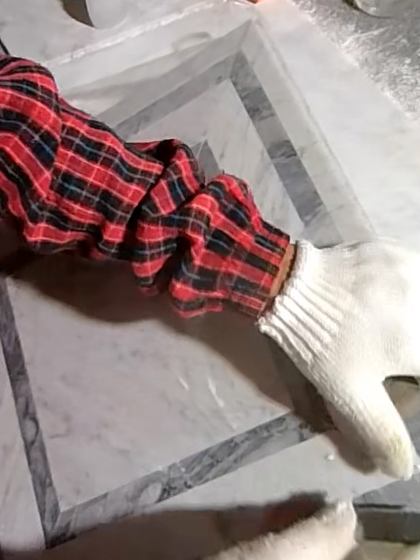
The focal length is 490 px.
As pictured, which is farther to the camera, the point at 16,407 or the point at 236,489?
the point at 16,407

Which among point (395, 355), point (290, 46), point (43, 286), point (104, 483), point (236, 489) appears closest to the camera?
point (395, 355)

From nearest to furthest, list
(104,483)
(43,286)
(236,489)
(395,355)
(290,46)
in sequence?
1. (395,355)
2. (236,489)
3. (104,483)
4. (43,286)
5. (290,46)

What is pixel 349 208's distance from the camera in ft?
1.152

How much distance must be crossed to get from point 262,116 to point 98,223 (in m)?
0.171

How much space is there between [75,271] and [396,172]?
30.8 cm

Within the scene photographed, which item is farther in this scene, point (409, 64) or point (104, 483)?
point (409, 64)

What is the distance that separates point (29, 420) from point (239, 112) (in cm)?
30.4

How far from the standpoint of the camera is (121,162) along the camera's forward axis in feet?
0.934

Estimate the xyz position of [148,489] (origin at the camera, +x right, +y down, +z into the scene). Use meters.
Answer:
(-0.044, 0.148, 0.379)

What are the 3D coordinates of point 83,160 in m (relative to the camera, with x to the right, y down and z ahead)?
(-0.071, -0.068, 0.276)

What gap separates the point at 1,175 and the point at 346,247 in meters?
0.213

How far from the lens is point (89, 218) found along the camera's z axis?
28.8 centimetres

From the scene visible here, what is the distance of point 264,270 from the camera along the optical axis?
0.293m

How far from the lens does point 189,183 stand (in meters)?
0.296

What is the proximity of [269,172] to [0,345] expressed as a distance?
0.278m

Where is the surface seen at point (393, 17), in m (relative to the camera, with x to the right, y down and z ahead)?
(0.218, -0.312, 0.547)

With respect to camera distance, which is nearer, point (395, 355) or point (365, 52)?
point (395, 355)

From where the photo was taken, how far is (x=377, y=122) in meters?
0.474

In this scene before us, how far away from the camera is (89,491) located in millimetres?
396

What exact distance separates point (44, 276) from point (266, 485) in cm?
25.1

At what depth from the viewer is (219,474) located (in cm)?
36.1

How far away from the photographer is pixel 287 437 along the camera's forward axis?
0.347 meters
